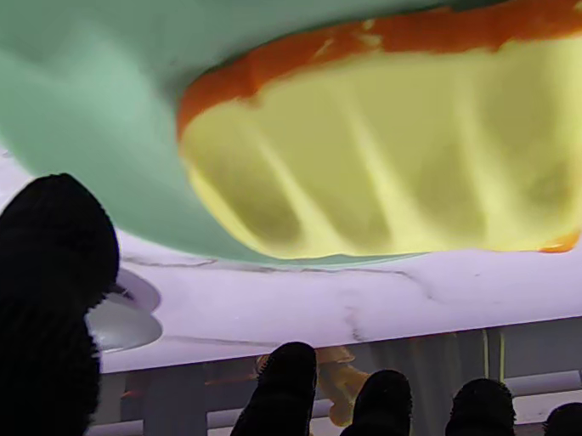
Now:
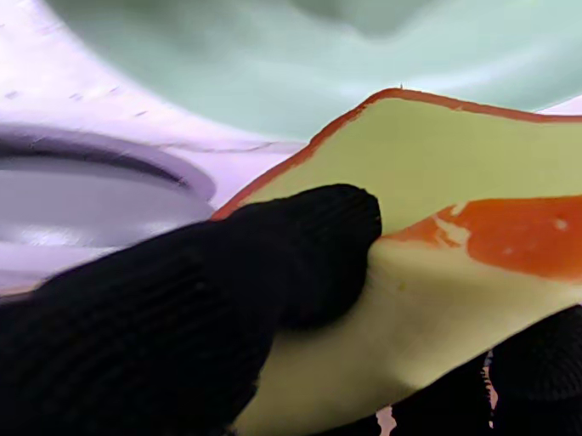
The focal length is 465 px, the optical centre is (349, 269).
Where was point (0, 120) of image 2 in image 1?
out of view
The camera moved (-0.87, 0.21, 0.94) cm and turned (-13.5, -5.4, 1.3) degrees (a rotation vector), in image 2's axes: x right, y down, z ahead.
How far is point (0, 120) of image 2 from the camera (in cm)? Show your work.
Same point in image 1: out of view, so can't triangulate
Estimated depth: about 20.1 cm
